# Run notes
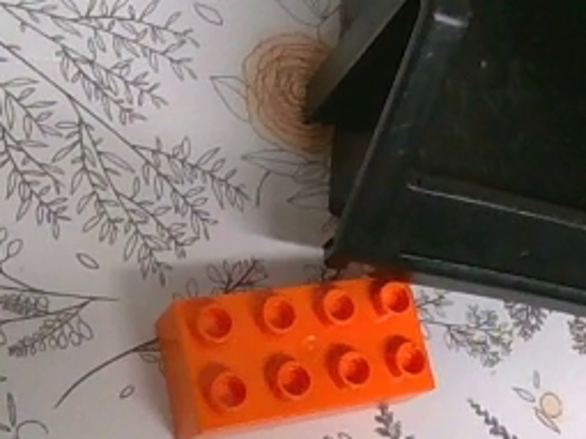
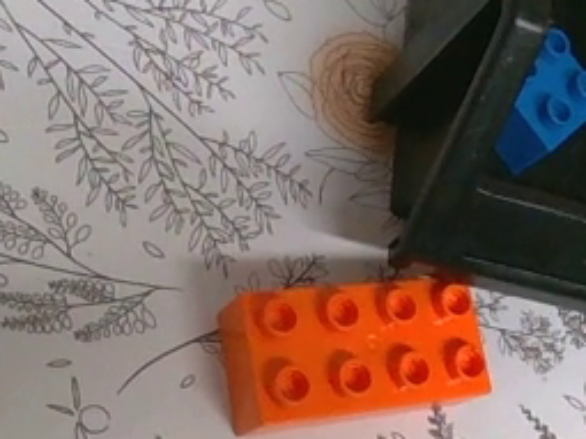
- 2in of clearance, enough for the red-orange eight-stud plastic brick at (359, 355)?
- yes
